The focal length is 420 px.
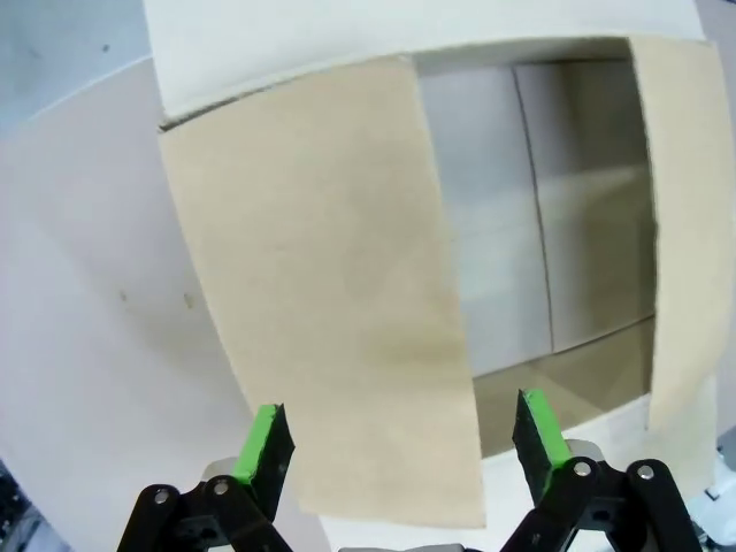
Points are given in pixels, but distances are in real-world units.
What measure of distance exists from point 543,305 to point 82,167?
396mm

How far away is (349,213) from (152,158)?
197mm

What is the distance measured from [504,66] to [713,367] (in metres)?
0.289

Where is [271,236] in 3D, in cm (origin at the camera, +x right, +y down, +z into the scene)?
(-4.2, -2.0, 17.8)

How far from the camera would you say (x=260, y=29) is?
0.563ft

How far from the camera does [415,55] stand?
18.8cm

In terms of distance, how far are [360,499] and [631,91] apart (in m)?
0.378

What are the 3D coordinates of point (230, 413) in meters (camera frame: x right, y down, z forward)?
(-0.120, 0.115, 0.341)

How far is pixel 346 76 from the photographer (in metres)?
0.145

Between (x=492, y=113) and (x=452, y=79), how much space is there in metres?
0.039

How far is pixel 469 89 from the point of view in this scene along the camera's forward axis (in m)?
0.278

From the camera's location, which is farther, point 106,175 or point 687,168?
point 106,175

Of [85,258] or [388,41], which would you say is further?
[85,258]

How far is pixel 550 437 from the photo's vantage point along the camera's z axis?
10.5 cm

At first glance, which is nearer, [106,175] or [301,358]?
[301,358]

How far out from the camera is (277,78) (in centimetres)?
18.0

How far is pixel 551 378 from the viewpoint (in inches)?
12.56

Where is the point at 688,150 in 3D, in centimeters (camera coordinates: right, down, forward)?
(18.1, -7.4, 17.8)

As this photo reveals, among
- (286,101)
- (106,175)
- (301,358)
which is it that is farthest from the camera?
(106,175)

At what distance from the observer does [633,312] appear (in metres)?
0.344

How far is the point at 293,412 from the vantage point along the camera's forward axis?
212 mm

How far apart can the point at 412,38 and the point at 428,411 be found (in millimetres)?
179

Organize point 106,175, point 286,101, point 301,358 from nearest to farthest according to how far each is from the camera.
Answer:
point 286,101 < point 301,358 < point 106,175
